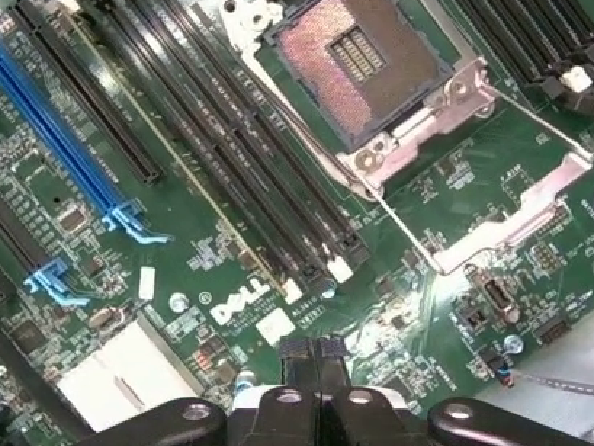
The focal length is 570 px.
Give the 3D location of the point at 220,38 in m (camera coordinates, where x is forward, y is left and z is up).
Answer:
(0.226, 0.031, 0.075)

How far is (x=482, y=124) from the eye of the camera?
0.232 metres

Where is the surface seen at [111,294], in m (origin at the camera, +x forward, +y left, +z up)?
(0.243, 0.079, -0.030)

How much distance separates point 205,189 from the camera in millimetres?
235

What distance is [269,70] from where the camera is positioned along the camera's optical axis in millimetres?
228

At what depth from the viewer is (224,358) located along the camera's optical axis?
0.247 meters

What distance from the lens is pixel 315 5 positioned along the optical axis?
0.223 m

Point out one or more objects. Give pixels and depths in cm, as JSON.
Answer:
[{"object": "glossy green motherboard", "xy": [506, 192], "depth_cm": 23.7}]

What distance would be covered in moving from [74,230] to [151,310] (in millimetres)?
47

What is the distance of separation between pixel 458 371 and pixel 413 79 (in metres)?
0.124

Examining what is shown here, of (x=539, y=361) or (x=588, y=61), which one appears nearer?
(x=588, y=61)

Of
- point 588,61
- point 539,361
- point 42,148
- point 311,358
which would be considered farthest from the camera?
point 539,361

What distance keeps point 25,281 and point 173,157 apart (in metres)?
0.076

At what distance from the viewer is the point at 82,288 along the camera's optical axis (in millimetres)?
243

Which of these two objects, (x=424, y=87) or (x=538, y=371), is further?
(x=538, y=371)

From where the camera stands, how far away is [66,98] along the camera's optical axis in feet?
0.756

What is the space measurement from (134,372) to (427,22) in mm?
186

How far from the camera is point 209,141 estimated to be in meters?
0.229
